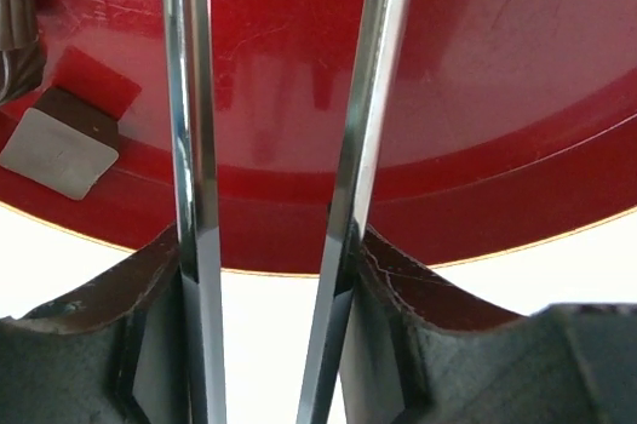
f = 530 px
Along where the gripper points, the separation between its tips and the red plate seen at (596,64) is 3.3cm.
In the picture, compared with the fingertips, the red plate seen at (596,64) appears higher.
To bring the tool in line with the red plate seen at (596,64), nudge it right.
